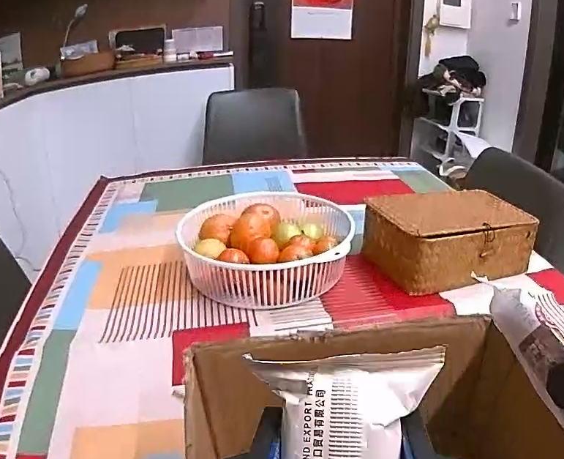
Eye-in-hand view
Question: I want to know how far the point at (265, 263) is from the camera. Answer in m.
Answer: around 0.572 metres

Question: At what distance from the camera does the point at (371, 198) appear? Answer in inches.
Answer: around 27.1 inches

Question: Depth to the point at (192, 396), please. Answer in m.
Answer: around 0.248 metres

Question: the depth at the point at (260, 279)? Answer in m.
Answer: around 0.554 metres

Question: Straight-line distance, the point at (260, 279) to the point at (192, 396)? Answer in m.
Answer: around 0.309 metres

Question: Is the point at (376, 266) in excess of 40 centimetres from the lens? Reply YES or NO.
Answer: YES

